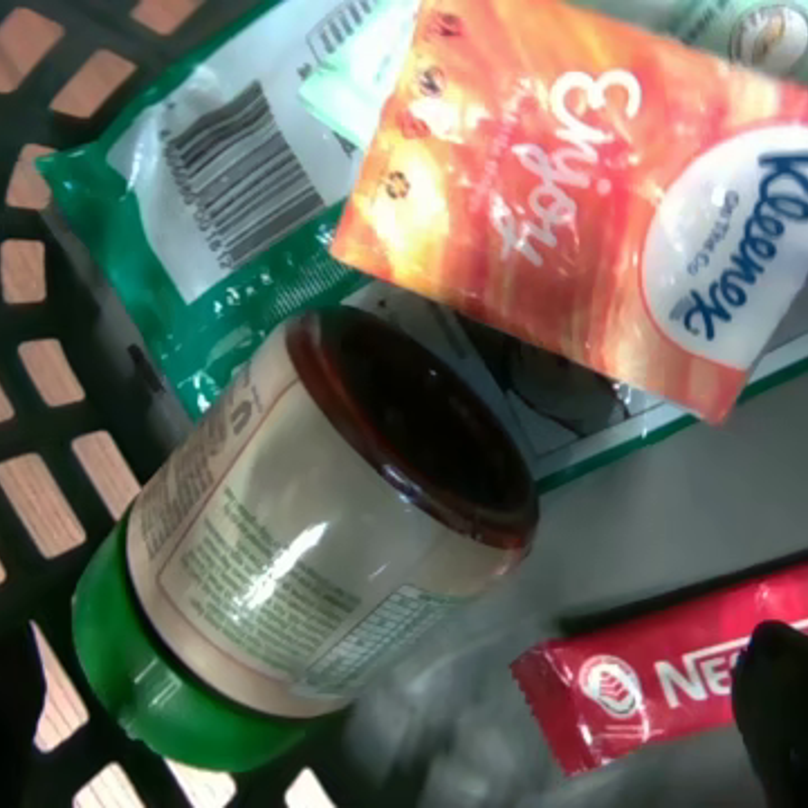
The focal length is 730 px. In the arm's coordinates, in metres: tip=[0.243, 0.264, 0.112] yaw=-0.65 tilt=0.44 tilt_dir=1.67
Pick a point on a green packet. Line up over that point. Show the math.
Green packet: pixel (200, 194)
Going straight down, the gripper lands at: (433, 578)
Gap right in the picture ≈ -0.073 m
Gap up in the picture ≈ 0.073 m
Picture right, in the arm's axes = (cos(yaw), sin(yaw)) = (cos(-0.65), sin(-0.65)) = (0.796, -0.605)
Picture up, in the arm's axes = (-sin(yaw), cos(yaw)) = (0.605, 0.796)
Move = gap right * picture right + gap up * picture up = -0.073 * (0.796, -0.605) + 0.073 * (0.605, 0.796) = (-0.014, 0.102) m
Target = tip + move = (0.243, 0.264) + (-0.014, 0.102) = (0.229, 0.366) m
Distance to move = sqrt((-0.014)^2 + 0.102^2) = 0.103 m
Lined up before the move (within 0.02 m)? 0.103 >= 0.02, so no
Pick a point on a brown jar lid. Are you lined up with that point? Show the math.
Brown jar lid: pixel (409, 416)
Going straight down, the gripper lands at: (433, 578)
Gap right in the picture ≈ -0.008 m
Gap up in the picture ≈ 0.025 m
Picture right, in the arm's axes = (cos(yaw), sin(yaw)) = (cos(-0.65), sin(-0.65)) = (0.796, -0.605)
Picture up, in the arm's axes = (-sin(yaw), cos(yaw)) = (0.605, 0.796)
Move = gap right * picture right + gap up * picture up = -0.008 * (0.796, -0.605) + 0.025 * (0.605, 0.796) = (0.009, 0.025) m
Target = tip + move = (0.243, 0.264) + (0.009, 0.025) = (0.252, 0.289) m
Distance to move = sqrt(0.009^2 + 0.025^2) = 0.027 m
Lined up (within 0.02 m)? 0.027 >= 0.02, so no
